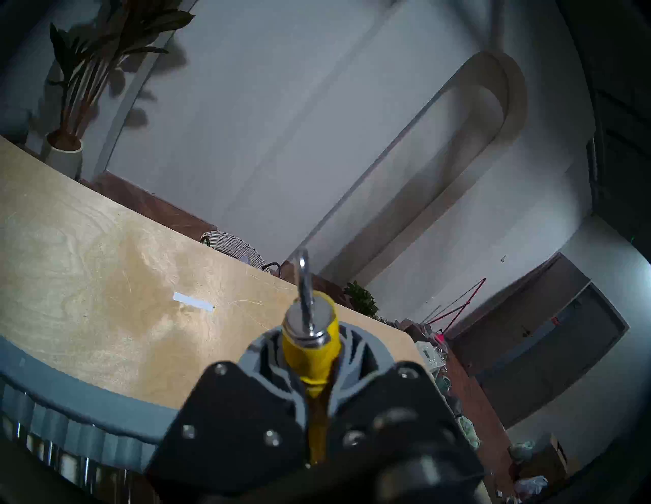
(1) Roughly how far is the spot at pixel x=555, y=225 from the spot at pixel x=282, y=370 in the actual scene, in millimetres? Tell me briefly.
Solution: Just about 4197 millimetres.
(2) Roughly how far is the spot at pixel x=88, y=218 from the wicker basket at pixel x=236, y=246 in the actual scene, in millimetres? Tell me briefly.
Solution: Just about 995 millimetres.
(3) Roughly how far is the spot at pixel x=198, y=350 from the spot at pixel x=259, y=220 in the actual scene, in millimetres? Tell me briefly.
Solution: Just about 1421 millimetres.
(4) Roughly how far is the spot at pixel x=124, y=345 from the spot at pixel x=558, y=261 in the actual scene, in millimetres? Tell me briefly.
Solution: Just about 4728 millimetres.
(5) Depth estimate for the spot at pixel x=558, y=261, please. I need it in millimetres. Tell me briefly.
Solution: Looks like 3120 millimetres.
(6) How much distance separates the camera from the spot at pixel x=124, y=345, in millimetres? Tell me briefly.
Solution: Roughly 178 millimetres.
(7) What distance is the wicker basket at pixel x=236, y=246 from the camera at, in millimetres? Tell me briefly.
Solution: About 1208 millimetres from the camera.
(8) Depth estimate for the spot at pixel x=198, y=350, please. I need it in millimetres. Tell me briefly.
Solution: Roughly 224 millimetres.
